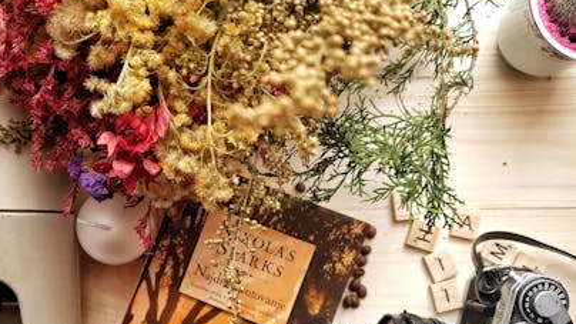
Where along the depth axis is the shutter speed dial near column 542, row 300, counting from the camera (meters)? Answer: 0.704 meters
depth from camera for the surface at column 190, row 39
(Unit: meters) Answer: 0.596 meters
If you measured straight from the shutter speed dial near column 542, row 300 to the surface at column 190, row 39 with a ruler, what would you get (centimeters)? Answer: 27.8 centimeters
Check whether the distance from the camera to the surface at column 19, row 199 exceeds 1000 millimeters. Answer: no
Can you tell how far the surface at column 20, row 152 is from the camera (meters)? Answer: 0.683 meters
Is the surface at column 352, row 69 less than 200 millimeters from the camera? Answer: no
